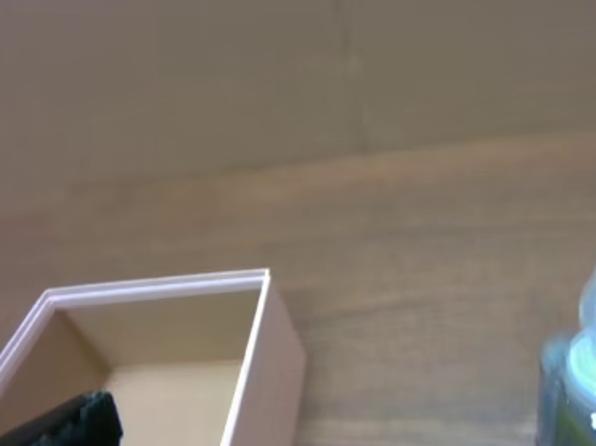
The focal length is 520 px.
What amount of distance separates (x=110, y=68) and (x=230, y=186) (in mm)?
196

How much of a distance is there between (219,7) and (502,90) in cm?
32.2

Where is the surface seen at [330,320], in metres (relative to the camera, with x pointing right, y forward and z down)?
(0.030, 0.461, 0.086)

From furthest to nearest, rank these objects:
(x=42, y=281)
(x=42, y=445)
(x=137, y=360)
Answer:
1. (x=42, y=281)
2. (x=137, y=360)
3. (x=42, y=445)

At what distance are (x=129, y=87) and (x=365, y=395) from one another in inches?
18.50

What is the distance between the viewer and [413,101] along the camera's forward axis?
59.8cm

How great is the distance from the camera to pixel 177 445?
405mm

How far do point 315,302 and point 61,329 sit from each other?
208 mm

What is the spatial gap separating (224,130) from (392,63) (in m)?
0.229

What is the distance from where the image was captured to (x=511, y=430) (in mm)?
338

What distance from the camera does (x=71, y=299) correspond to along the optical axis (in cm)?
42.4

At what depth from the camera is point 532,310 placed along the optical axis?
407 millimetres

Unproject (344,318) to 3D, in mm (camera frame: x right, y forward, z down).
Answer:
(42, 457, 84)

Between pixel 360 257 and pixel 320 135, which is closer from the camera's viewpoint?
pixel 360 257

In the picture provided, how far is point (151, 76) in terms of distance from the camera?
64.1 centimetres

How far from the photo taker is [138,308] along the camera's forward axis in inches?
16.55

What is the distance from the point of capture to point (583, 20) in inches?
19.73

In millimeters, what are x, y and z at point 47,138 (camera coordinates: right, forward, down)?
(-329, 735, -112)

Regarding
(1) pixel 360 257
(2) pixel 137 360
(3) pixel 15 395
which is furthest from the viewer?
(1) pixel 360 257

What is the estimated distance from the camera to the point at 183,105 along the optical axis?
66.0 centimetres

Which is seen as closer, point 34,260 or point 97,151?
point 34,260

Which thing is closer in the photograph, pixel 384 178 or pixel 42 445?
pixel 42 445

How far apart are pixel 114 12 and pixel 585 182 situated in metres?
0.536
